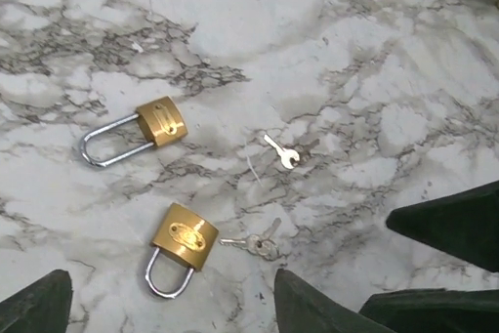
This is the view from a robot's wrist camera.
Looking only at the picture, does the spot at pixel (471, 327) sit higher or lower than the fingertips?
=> lower
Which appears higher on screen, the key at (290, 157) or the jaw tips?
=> the key at (290, 157)
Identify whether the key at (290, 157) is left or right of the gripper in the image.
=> right
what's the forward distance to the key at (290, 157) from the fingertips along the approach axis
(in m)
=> 0.174
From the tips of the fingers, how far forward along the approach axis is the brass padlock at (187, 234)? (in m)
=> 0.087
